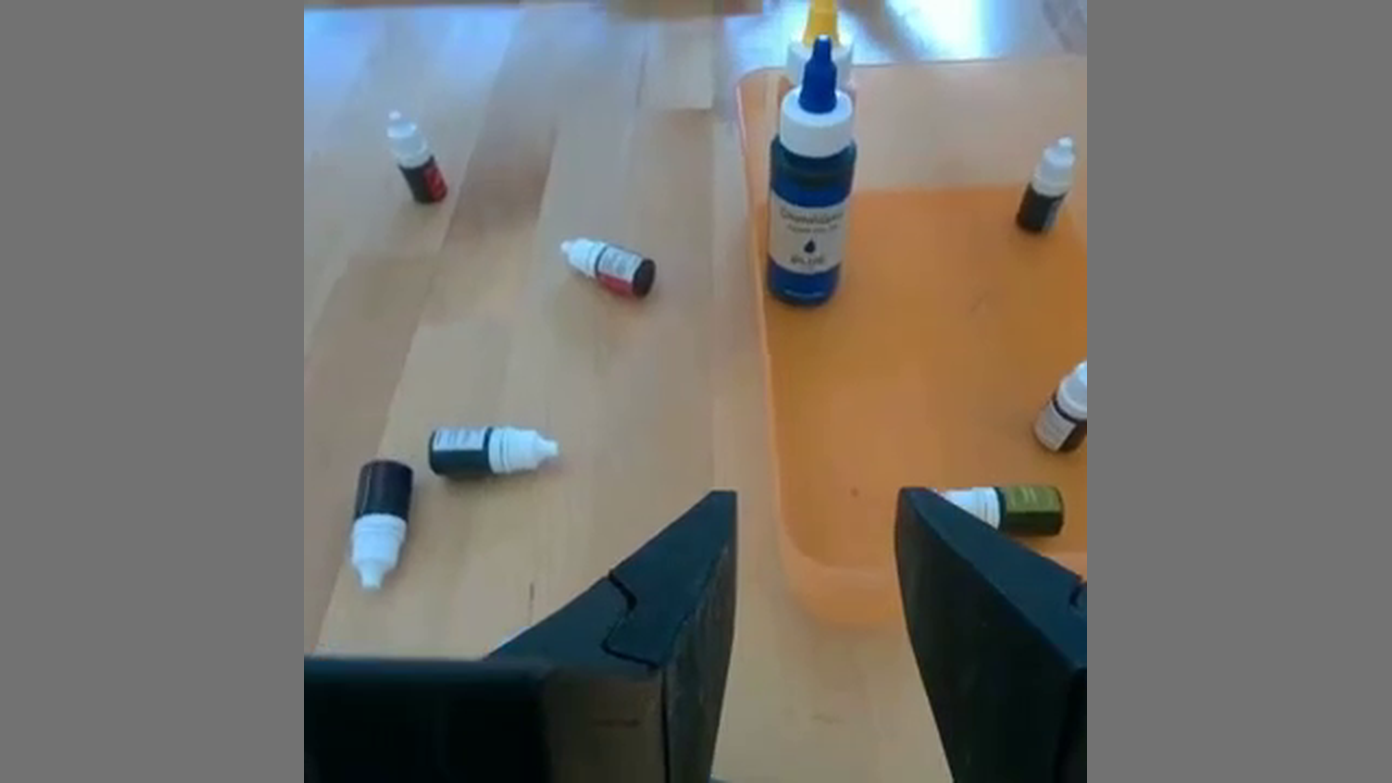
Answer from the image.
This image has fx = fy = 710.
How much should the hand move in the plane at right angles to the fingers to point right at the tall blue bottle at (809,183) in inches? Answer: 0.7 inches to the right, 1.6 inches up
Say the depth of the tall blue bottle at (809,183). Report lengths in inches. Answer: 10.7 inches
